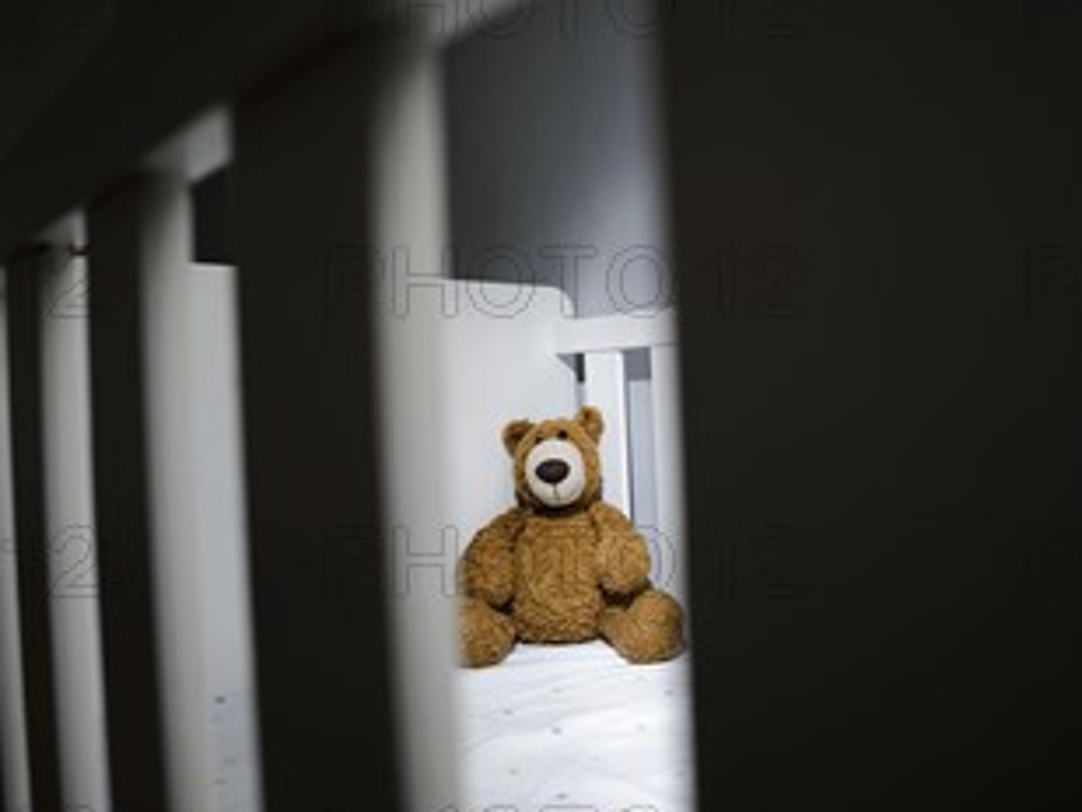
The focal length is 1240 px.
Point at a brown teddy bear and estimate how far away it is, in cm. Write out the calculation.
Position in the image: (562, 558)
Opposite edges: (526, 418), (579, 638)
Size in pixels = sqrt((579 - 526)^2 + (638 - 418)^2) = 226 px
Real size ≈ 26.8 cm
Distance from the camera = focal length * real size / size in pixels = 1240 * 26.8 / 226 = 147.0 cm
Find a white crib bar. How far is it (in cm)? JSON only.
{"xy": [145, 589], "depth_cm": 66.5}
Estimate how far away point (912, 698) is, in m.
0.379
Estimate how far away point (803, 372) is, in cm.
39.1
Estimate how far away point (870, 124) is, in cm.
38.2
